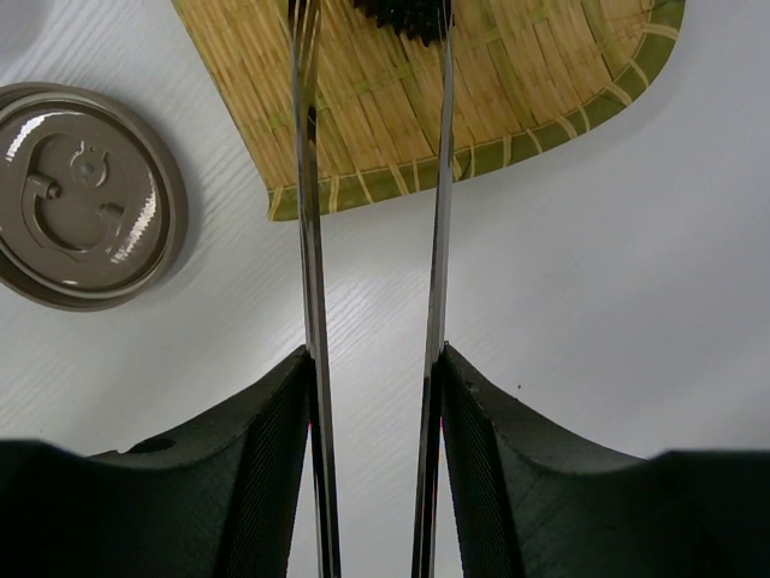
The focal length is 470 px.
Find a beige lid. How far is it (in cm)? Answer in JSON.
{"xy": [94, 199], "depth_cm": 25.2}
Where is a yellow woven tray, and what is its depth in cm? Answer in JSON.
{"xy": [546, 69], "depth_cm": 22.2}
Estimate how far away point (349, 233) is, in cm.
26.2
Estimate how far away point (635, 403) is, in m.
0.294
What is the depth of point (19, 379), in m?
0.290
